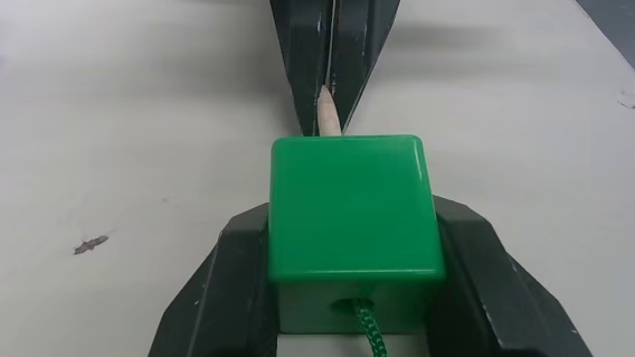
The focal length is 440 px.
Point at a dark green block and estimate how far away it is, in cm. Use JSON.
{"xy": [354, 224], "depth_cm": 7.3}
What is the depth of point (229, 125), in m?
0.121
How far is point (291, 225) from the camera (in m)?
0.073
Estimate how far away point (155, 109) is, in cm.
12.5
